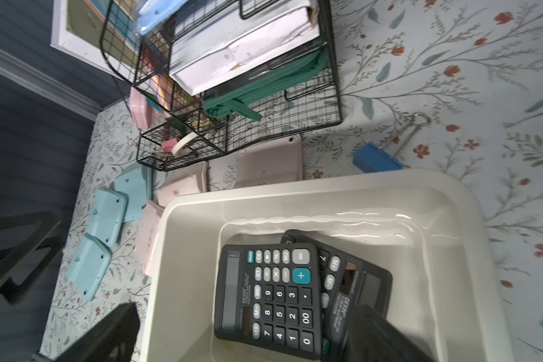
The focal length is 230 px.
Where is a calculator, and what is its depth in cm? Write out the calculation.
Pixel: (267, 290)
Endpoints: (214, 303), (319, 301)
Apparent span = sqrt((319 - 214)**2 + (303 - 301)**2) = 105 px
True span ~ 14.4 cm
Distance = focal length * true span / apparent span = 230 * 14.4 / 105 = 31.5 cm
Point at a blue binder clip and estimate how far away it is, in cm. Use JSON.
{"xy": [373, 160], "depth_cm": 29.7}
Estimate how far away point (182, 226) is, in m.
0.292
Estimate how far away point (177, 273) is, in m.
0.281
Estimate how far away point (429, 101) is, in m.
0.294
